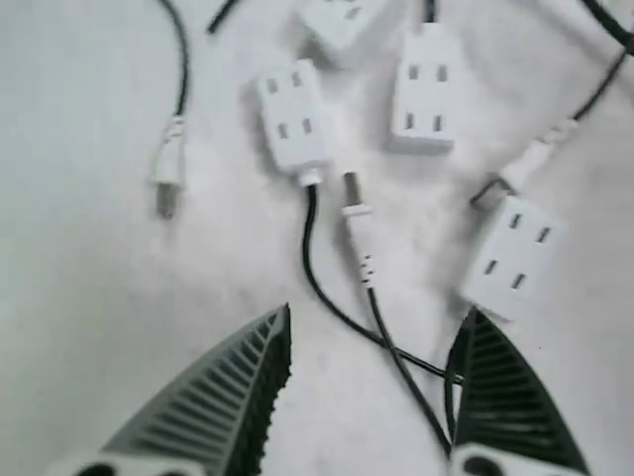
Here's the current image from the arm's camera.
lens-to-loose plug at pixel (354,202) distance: 18.3 cm
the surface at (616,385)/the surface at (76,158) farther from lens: The surface at (76,158)
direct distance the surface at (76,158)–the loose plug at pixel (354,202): 14.0 cm
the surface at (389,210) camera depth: 19.4 cm
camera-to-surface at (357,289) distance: 19.8 cm
